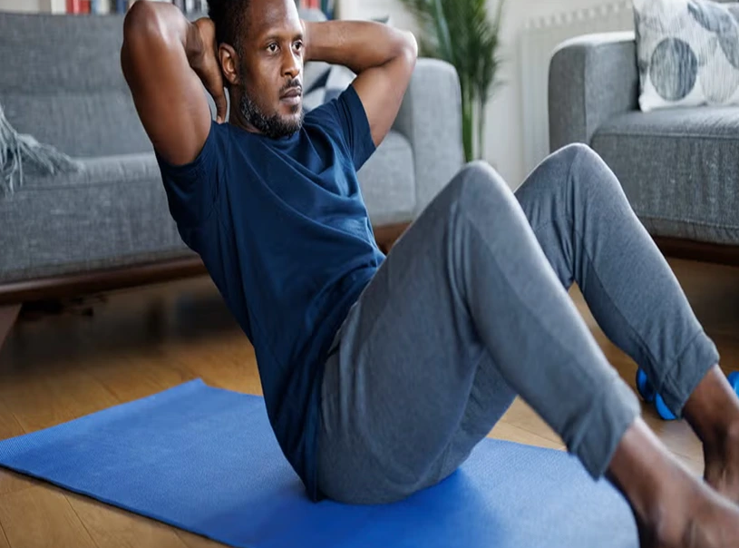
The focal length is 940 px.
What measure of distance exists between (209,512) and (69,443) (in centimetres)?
49

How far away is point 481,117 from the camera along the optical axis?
4.11 metres

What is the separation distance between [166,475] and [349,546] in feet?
1.48

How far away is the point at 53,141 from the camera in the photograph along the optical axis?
2.79m

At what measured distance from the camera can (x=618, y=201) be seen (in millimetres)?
1203

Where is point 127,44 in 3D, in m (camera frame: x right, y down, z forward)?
(-0.31, -0.30, 1.22)

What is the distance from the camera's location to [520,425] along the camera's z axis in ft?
5.48

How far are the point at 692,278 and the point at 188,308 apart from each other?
5.17ft

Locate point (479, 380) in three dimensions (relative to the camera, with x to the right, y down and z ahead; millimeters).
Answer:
(135, 131, 1147)

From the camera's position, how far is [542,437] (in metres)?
1.59

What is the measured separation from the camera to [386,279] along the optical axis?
3.43 ft

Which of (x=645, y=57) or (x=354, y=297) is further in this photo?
(x=645, y=57)

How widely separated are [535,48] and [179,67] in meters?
3.04

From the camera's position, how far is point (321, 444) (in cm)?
119

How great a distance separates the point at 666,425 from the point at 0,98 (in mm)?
2074

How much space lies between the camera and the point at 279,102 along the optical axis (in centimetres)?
128

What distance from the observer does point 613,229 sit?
119 centimetres

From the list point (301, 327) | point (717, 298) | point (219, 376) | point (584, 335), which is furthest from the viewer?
point (717, 298)

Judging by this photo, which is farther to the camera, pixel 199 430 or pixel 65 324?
pixel 65 324

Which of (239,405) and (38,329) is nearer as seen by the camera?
(239,405)

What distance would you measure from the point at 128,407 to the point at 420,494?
806 mm

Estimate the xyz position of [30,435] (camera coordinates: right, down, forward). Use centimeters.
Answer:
(-63, 30, 178)

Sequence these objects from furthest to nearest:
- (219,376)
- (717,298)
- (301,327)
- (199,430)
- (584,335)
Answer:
(717,298) → (219,376) → (199,430) → (301,327) → (584,335)
